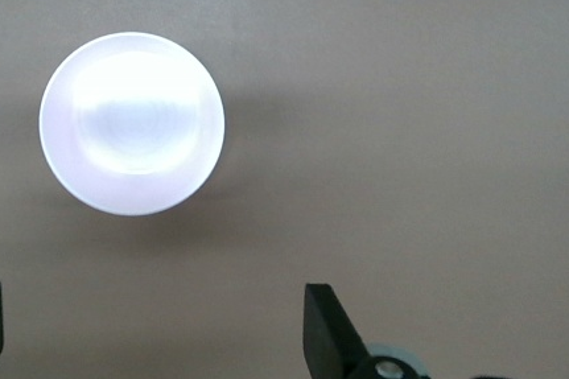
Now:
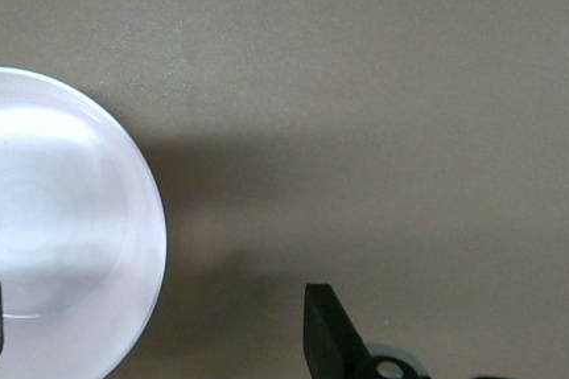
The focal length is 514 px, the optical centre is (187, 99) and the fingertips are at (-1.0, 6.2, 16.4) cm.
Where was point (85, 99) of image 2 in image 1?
[184, 51]
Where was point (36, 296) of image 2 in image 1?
[140, 174]
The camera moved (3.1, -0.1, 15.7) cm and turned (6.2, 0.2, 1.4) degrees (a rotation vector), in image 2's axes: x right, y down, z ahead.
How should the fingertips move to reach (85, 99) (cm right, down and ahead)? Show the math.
Match in image 1: (184, 51)
Lens distortion: small
Corrected for the turn = (184, 51) rotated by (-6.2, -0.2, -1.4) degrees = (182, 107)
Disparity in x = 182 - 85 = 97 px
Pixels from centre = 182 - 187 = -5 px
Depth = (focal length * move right - pixels from centre * move ahead) / disparity = (514 * 3.1 - (-5) * 15.7) / 97 = (1593.4 - (-78.5)) / 97 = 1671.9 / 97 = 17.2 cm
Right of the camera = (x - centre x) * depth / focal length = (85 - 187) * 17.2 / 514 = -3.4 cm
Down from the camera = (y - centre y) * depth / focal length = (99 - 99) * 17.2 / 514 = 0.0 cm
From the fingertips = (right, down, depth) - fingertips = (-3.4, 0.0, 17.2) - (-1.0, 6.2, 16.4) = (-2.4, -6.2, 0.8) cm
Between the fingers? no
